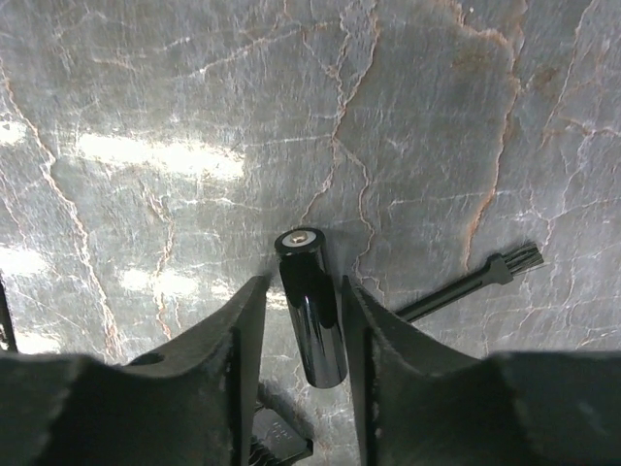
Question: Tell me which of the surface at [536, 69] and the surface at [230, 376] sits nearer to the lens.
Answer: The surface at [230, 376] sits closer.

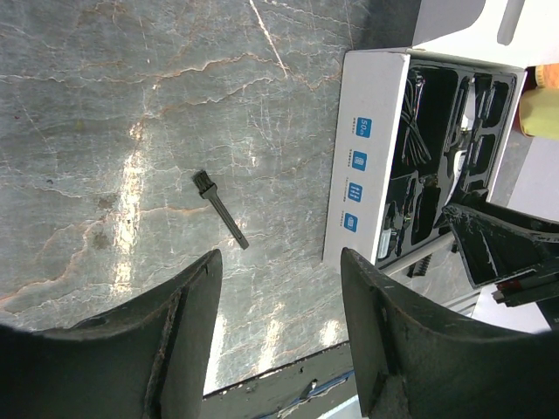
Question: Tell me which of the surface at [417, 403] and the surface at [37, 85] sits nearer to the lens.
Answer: The surface at [417, 403] sits closer.

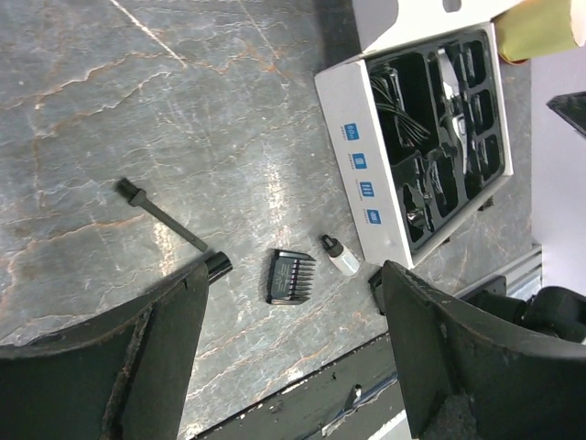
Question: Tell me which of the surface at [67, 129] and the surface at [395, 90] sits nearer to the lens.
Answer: The surface at [67, 129] sits closer.

